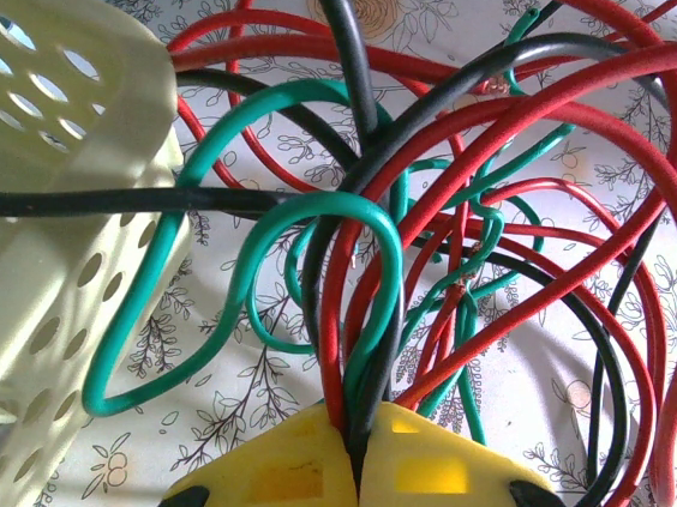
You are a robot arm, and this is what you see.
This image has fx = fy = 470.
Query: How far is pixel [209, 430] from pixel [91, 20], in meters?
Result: 0.109 m
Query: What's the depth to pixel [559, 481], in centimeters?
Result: 14.3 cm
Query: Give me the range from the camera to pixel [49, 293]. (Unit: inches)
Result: 2.6 in
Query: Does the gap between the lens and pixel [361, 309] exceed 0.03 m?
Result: yep
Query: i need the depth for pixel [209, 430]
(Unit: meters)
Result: 0.138 m
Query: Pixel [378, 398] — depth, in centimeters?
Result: 7.5 cm
